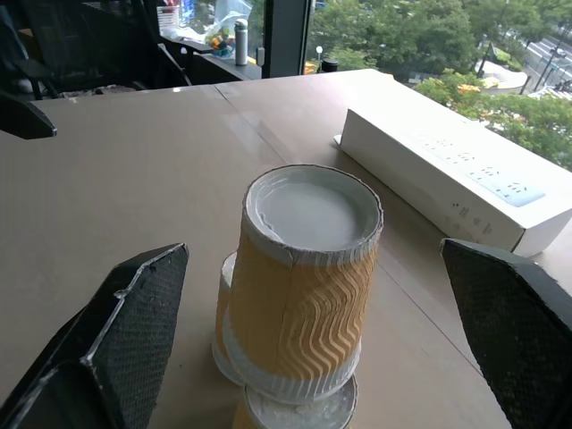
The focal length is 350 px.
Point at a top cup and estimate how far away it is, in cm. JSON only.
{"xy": [304, 278], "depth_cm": 11.4}
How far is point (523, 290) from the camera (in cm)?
6.8
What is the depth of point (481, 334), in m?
0.08
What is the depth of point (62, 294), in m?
0.29
